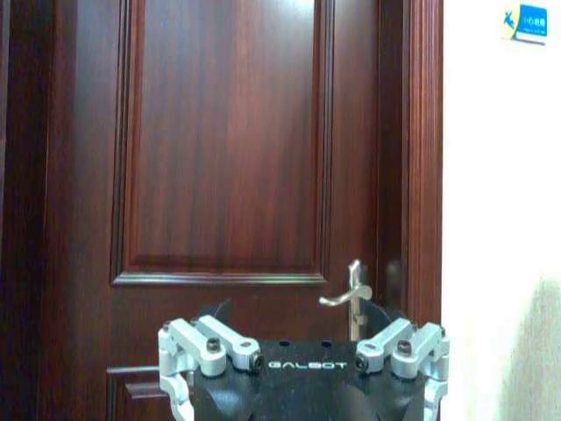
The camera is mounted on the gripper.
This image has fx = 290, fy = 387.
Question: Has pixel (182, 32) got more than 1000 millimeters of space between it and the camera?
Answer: no

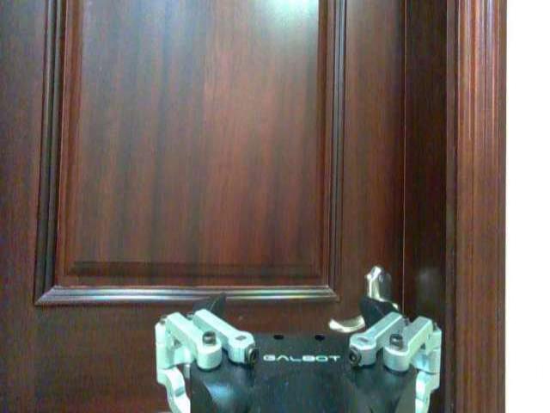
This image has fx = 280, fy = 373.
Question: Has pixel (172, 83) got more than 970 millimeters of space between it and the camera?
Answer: no

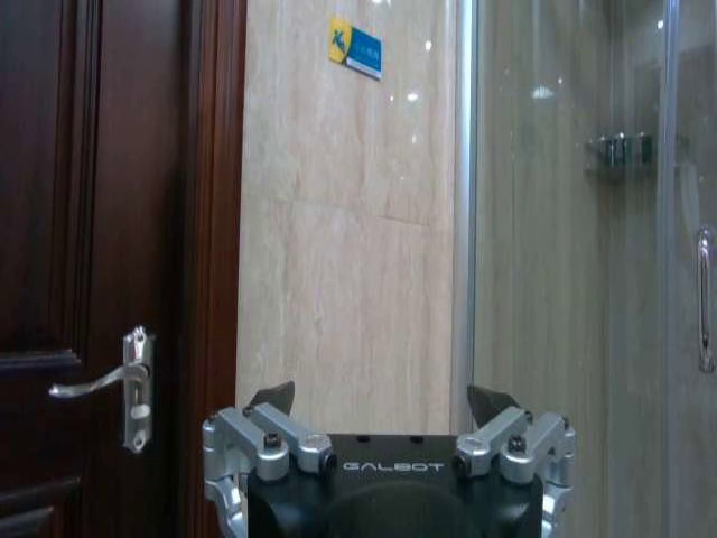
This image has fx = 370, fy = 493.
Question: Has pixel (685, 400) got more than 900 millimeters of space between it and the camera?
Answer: no

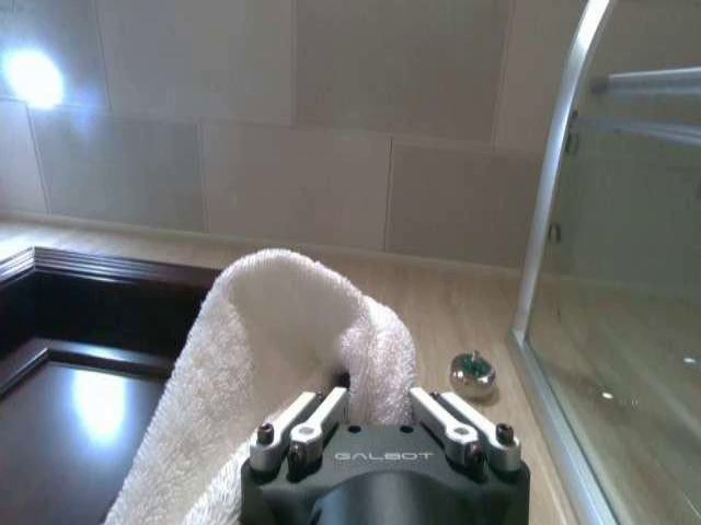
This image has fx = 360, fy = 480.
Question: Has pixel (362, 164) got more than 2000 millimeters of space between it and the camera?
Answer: no

